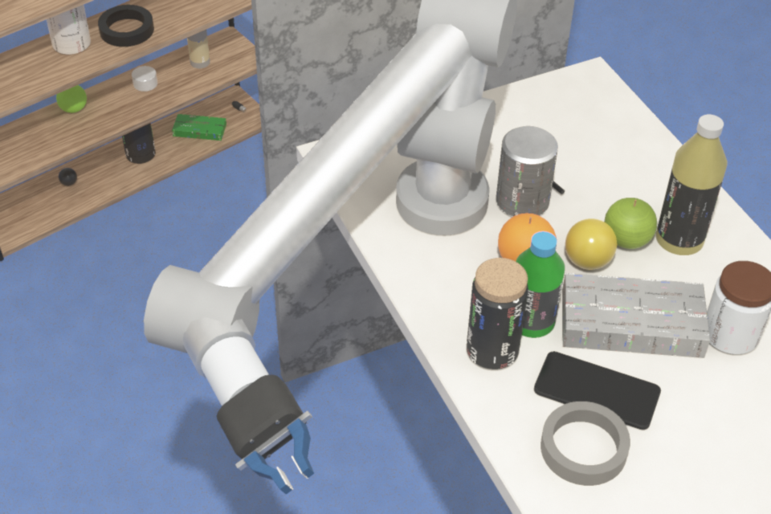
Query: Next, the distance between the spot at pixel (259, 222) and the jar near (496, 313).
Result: approx. 0.30 m
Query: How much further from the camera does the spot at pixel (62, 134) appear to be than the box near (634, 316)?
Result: approx. 1.02 m
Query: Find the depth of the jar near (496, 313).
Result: approx. 1.43 m
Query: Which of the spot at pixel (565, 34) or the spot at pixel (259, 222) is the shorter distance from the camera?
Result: the spot at pixel (259, 222)
